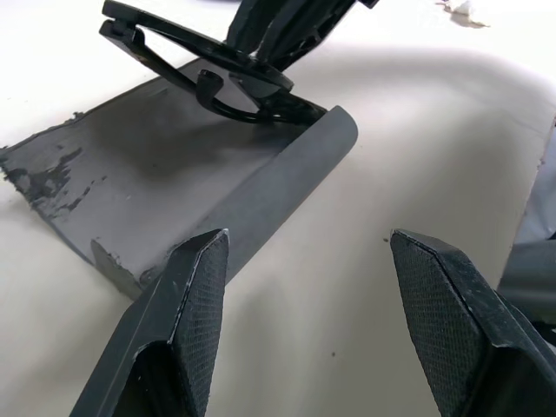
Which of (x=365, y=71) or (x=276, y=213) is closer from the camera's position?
(x=276, y=213)

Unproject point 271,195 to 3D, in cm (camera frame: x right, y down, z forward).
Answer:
(-0.3, -0.7, 16.1)

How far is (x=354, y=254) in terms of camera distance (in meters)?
0.17

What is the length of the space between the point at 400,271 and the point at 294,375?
66 mm

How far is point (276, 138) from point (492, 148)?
0.15 metres

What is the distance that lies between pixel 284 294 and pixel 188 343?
94 mm

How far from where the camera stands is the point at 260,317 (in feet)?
0.49

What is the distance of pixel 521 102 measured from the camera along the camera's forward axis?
275mm

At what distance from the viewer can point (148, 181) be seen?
7.17 inches

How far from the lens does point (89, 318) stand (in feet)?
0.47

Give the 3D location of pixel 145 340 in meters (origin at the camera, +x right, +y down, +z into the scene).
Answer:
(-0.023, 0.023, 0.058)

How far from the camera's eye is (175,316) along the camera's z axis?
62 millimetres

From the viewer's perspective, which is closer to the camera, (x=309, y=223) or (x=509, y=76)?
(x=309, y=223)

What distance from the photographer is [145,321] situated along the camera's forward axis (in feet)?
0.20

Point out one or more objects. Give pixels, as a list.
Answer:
- case (174, 165)

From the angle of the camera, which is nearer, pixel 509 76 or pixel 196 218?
pixel 196 218

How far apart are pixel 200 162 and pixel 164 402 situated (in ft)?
0.50

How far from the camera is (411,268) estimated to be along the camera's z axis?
8.8cm
